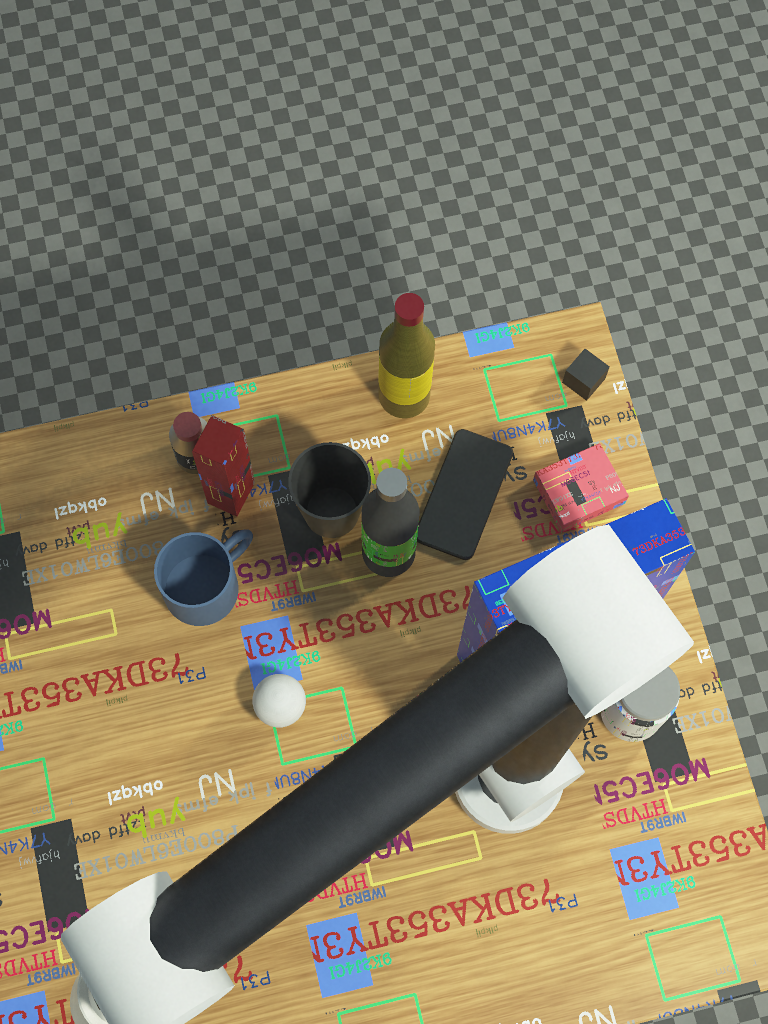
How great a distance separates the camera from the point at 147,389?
8.580 ft

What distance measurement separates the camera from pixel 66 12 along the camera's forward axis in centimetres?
284.7

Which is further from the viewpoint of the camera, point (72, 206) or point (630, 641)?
point (72, 206)

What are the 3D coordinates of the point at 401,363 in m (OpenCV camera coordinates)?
(0.019, -0.158, 1.663)

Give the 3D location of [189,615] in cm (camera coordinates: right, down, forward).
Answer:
(-20.8, 11.1, 167.9)

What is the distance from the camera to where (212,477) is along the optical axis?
5.450 feet

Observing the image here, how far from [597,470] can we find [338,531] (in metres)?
0.30

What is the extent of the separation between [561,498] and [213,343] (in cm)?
105.7

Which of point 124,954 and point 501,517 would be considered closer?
point 124,954

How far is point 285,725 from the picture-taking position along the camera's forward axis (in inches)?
65.21

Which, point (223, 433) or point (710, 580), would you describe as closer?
point (223, 433)

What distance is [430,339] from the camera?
5.461ft

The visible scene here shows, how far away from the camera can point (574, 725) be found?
3.996 feet

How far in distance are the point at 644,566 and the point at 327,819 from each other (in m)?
0.50

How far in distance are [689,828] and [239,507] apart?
1.965 feet

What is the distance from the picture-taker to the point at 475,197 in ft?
8.98

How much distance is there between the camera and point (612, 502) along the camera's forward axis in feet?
5.71
